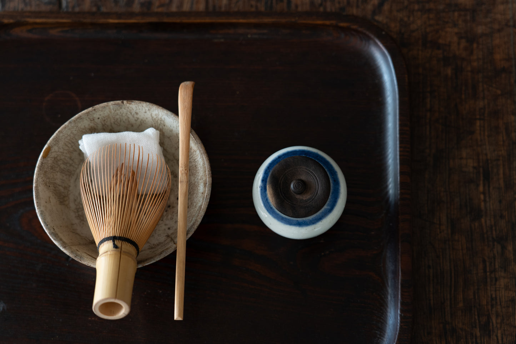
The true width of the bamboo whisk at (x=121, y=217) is 5.3 centimeters.
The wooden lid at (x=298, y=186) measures 4.4 centimeters across.
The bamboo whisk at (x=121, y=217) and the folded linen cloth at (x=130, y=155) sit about 5.5 centimeters from each other.
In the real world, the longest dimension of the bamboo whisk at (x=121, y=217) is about 12.6 centimeters.
